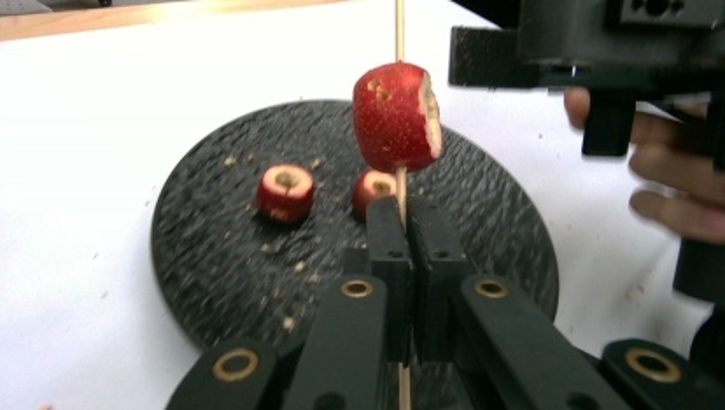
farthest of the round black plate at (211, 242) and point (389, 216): The round black plate at (211, 242).
